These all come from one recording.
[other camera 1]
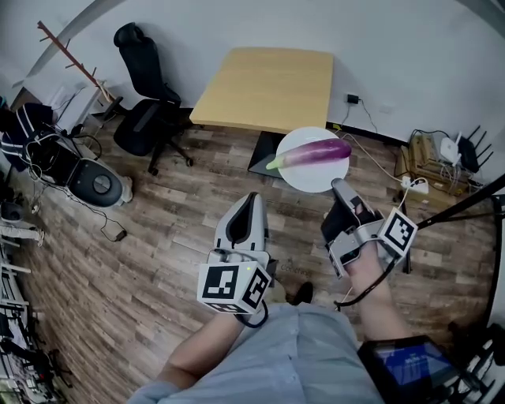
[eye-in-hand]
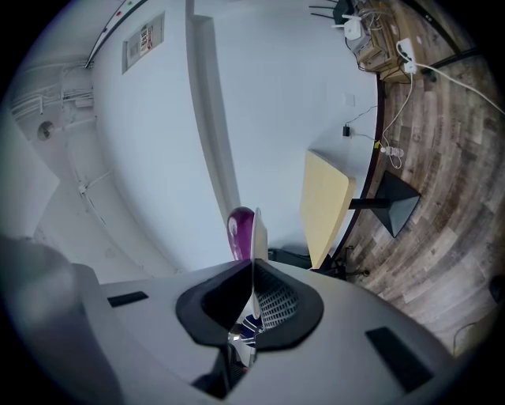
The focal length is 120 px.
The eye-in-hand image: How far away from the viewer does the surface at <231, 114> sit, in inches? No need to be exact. ~31 in
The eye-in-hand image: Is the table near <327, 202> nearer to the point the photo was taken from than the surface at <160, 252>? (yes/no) yes
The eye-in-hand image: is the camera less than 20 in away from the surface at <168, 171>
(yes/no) no
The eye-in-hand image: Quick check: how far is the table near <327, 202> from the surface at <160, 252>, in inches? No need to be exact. ~110 in
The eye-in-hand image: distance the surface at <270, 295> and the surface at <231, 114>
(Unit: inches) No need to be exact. ~41 in
